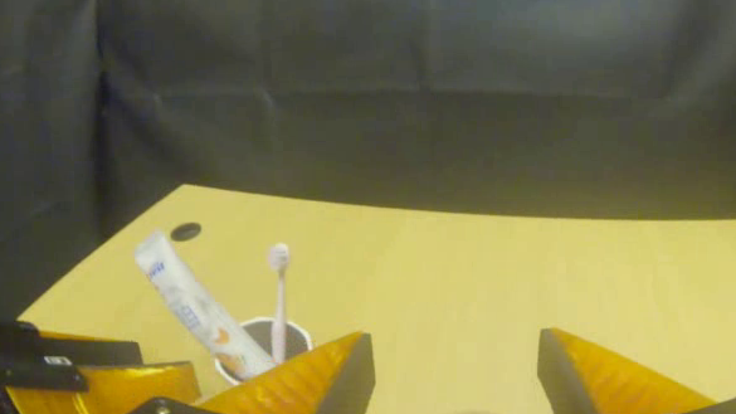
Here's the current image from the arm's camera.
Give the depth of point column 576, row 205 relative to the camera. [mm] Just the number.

577

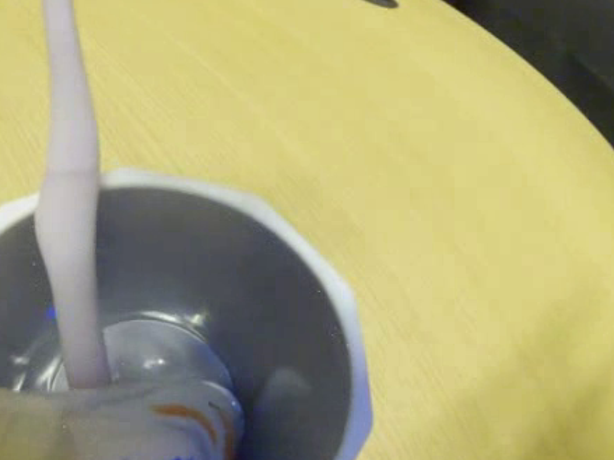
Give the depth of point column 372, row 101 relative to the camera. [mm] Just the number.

348

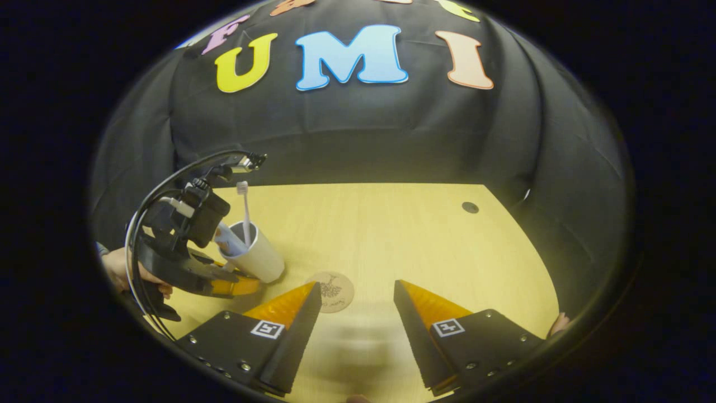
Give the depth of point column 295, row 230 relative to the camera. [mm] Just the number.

407

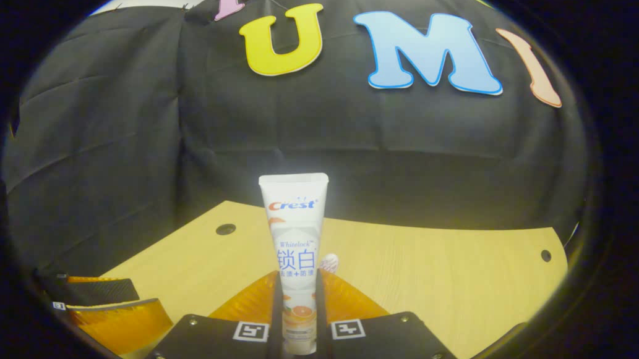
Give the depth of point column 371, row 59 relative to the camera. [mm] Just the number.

408

